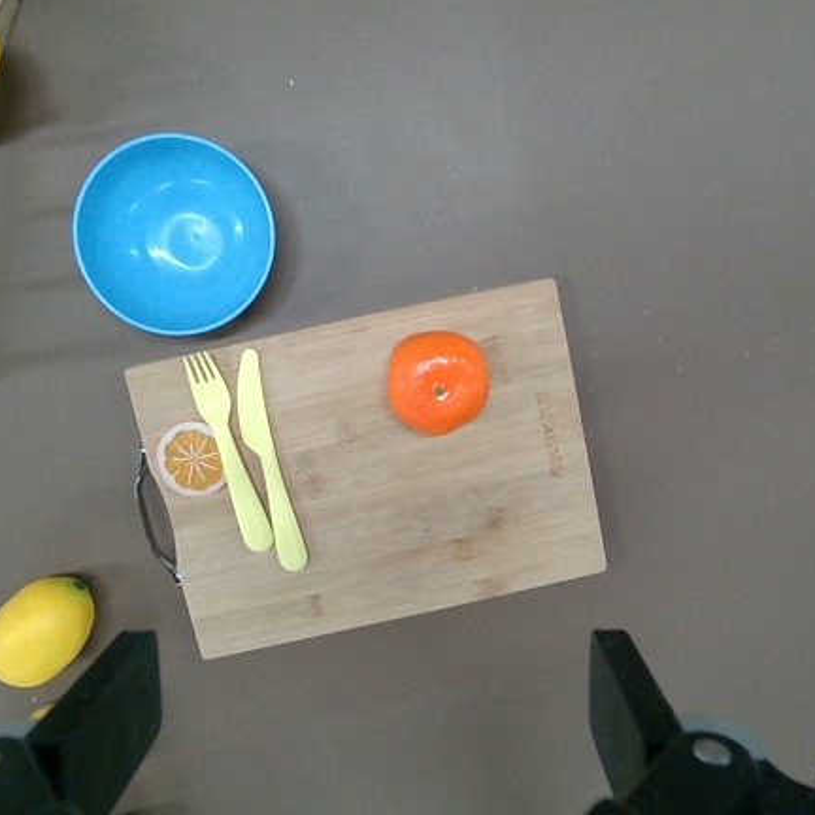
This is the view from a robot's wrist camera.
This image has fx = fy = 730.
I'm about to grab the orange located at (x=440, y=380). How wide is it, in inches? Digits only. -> 2.7
